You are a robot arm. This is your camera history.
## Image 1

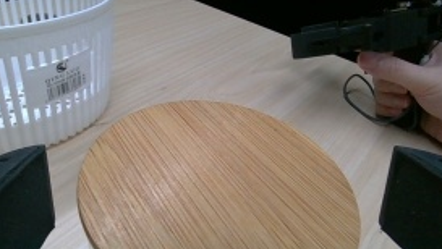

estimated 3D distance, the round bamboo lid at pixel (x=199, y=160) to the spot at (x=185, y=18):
18.4 in.
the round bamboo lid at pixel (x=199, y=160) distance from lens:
3.6 in.
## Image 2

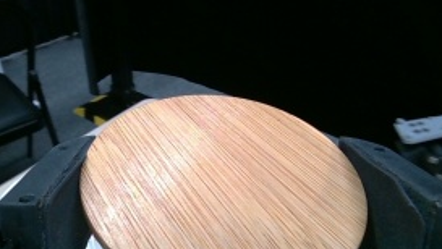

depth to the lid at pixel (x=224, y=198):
2.8 in.
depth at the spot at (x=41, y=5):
90.6 in.
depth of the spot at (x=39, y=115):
38.6 in.
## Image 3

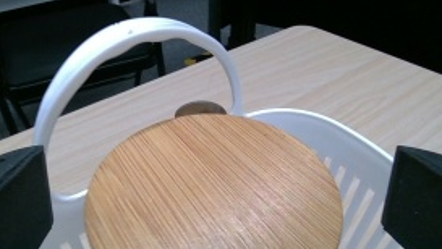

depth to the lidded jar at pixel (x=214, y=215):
3.4 in.
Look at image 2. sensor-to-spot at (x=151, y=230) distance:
2.4 in.
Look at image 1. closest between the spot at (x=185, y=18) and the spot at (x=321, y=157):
The spot at (x=321, y=157).
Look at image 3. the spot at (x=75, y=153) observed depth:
11.4 in.
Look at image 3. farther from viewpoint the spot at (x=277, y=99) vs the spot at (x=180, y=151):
The spot at (x=277, y=99).
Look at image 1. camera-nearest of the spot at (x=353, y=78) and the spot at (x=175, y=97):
The spot at (x=175, y=97).
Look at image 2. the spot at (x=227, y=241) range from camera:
2.4 in.
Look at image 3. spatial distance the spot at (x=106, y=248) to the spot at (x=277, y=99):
11.9 in.
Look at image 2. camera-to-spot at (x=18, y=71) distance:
79.9 in.
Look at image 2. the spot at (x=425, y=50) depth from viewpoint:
23.1 in.
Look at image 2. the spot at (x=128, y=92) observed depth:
64.0 in.
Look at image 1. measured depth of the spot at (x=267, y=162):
3.7 in.
